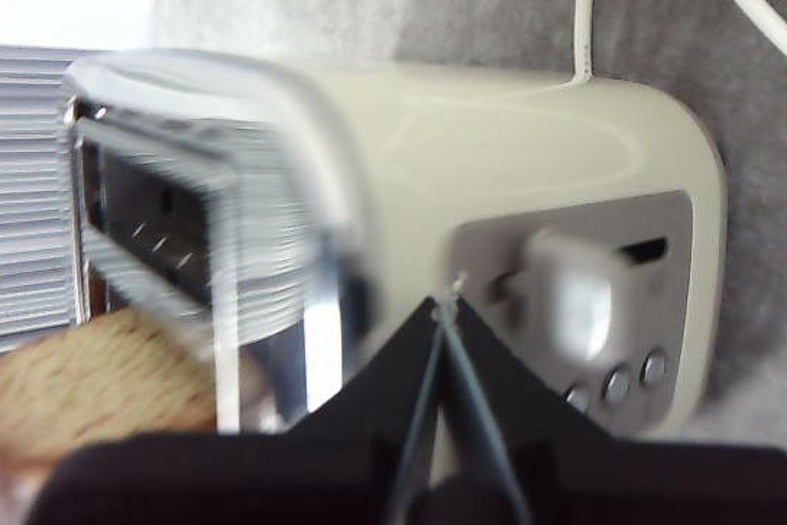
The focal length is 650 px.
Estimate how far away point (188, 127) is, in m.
0.195
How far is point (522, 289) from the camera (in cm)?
17.9
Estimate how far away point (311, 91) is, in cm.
15.9
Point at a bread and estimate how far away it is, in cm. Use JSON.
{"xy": [107, 379], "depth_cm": 23.7}
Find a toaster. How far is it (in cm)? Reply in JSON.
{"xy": [278, 207], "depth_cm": 15.8}
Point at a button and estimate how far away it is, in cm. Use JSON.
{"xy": [654, 365], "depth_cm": 23.1}
